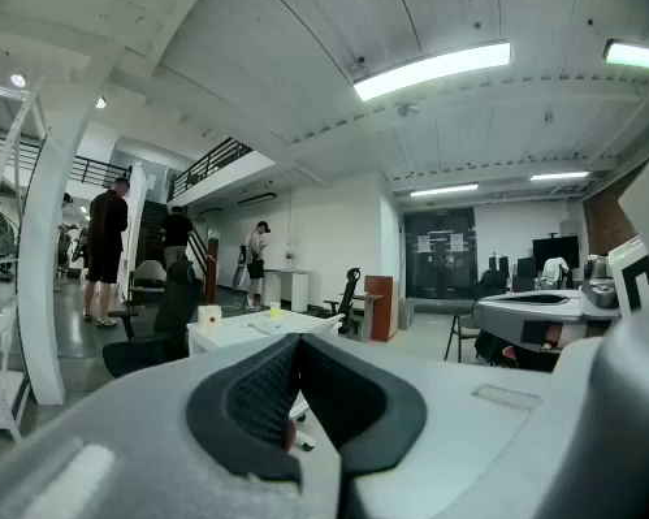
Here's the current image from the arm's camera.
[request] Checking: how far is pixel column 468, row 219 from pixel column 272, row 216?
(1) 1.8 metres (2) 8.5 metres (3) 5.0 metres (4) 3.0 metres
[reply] 3
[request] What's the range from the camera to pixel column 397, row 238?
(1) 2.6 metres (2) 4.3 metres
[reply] 2
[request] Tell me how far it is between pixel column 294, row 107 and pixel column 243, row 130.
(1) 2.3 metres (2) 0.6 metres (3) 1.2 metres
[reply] 2
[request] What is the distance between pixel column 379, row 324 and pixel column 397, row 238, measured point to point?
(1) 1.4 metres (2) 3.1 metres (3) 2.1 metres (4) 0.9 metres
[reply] 3
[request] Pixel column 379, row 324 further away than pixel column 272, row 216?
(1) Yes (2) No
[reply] 2
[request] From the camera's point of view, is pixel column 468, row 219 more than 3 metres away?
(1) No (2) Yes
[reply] 2
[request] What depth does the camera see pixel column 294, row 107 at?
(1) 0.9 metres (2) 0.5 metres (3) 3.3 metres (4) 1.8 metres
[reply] 4
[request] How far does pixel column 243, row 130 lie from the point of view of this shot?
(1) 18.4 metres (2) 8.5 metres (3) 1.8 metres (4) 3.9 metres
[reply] 3
